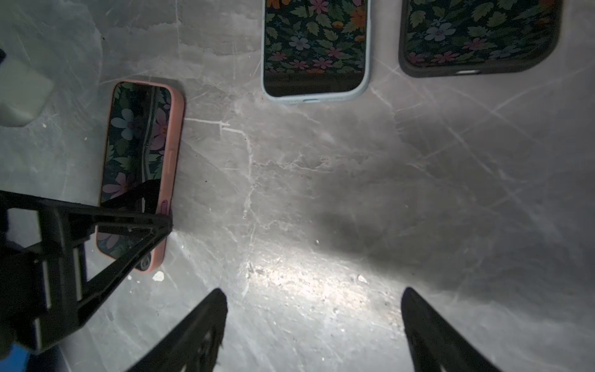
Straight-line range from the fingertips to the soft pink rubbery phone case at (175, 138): 16 centimeters.
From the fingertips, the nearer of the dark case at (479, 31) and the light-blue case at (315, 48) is the light-blue case.
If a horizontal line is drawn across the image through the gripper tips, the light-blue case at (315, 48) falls above it.
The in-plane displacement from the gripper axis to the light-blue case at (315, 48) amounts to 1 centimeter right and 10 centimeters up.
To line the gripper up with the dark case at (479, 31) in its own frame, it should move 9 centimeters right and 10 centimeters up.
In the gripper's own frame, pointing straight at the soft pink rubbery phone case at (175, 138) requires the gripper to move up.
